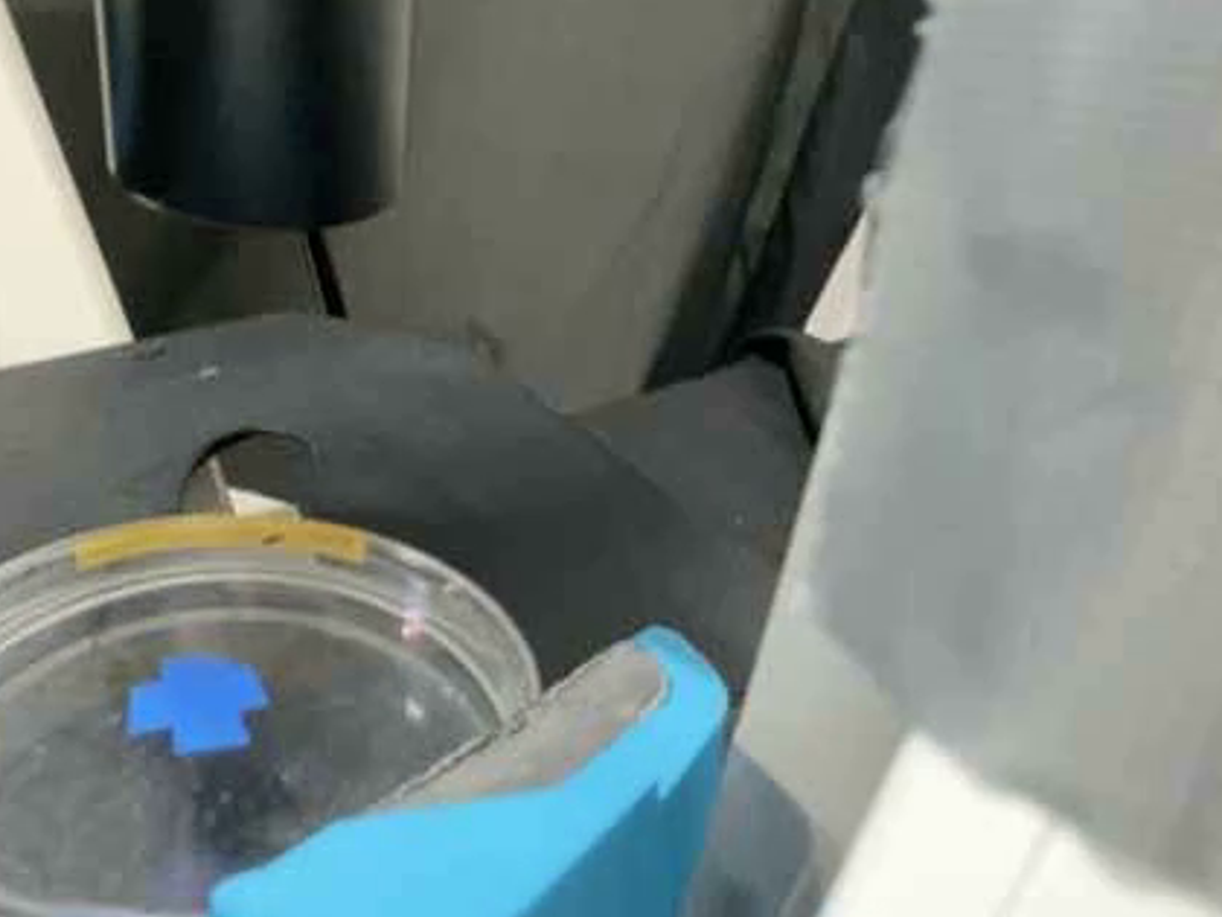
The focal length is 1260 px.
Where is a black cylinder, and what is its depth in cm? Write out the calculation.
Position in the image: (248, 62)
Edge pixels: (100, 29), (408, 29)
Size in the image = 408 - 100 = 308 px
Physical size ≈ 4.4 cm
Depth = focal length * physical size / size in the image = 1260 * 4.4 / 308 = 18.0 cm
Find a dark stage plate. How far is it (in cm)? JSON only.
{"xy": [507, 484], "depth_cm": 29.1}
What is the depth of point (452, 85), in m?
0.947
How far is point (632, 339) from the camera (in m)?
1.128
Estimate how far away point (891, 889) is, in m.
0.074
